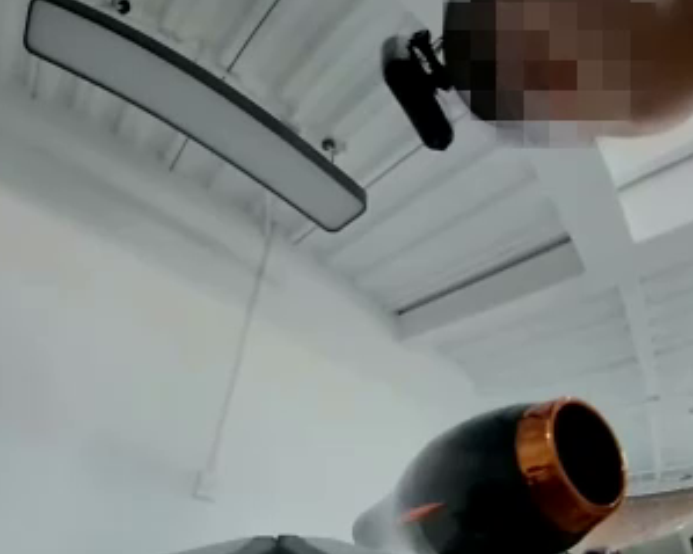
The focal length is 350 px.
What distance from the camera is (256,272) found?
157.4 centimetres

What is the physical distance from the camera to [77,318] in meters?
0.943

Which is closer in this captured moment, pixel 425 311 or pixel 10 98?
pixel 10 98

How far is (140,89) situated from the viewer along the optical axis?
890 mm

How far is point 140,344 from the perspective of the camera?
41.64 inches

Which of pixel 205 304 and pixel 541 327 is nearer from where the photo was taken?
pixel 205 304

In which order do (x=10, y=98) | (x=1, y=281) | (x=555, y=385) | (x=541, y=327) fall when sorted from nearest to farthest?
(x=1, y=281) < (x=10, y=98) < (x=541, y=327) < (x=555, y=385)

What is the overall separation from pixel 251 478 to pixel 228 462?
0.115 metres

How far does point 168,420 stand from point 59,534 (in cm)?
50.6

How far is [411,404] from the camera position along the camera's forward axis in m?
1.964

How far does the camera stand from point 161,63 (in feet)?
2.756

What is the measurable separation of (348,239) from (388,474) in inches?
47.25

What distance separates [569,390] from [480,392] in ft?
2.433

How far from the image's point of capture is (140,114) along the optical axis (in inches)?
50.99

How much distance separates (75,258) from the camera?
1.028 m

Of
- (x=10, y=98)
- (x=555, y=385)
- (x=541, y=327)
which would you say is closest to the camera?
(x=10, y=98)

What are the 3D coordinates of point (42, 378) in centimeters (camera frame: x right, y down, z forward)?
(-90.9, 25.8, 78.0)

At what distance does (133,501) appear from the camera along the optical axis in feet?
2.576

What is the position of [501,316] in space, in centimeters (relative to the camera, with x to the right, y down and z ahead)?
(81.8, 17.9, 182.6)

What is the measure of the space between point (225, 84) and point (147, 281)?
727 millimetres

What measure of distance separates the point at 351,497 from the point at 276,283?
1054 millimetres

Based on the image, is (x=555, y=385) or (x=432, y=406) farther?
(x=555, y=385)

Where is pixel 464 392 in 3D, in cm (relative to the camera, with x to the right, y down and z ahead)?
(89.6, 81.5, 248.2)
